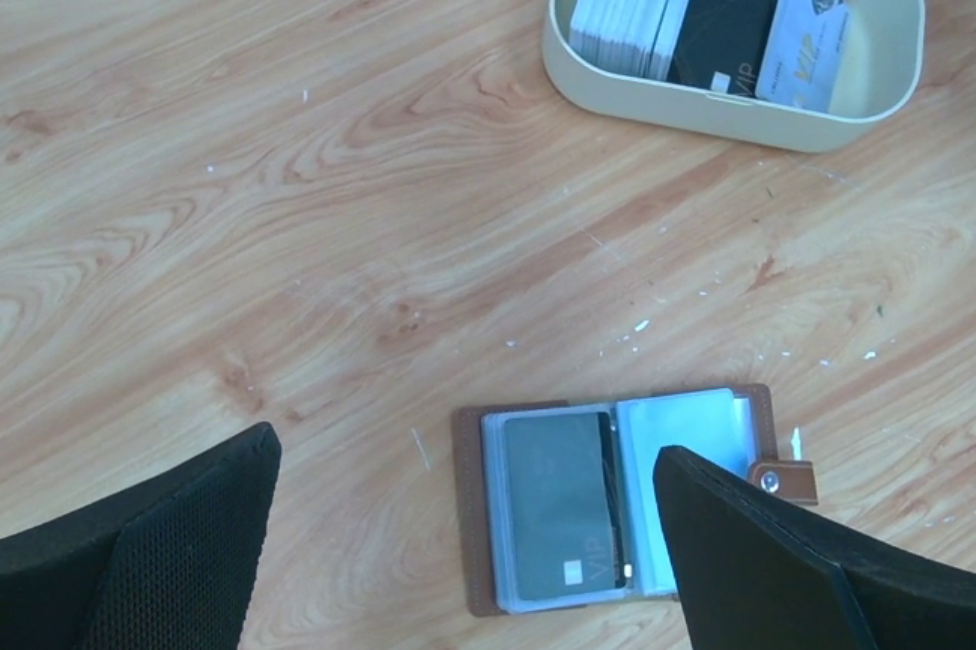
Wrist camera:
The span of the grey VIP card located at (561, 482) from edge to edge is 51 millimeters.
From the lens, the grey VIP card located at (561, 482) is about 313 millimeters away.
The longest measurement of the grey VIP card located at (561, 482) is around 85 millimeters.
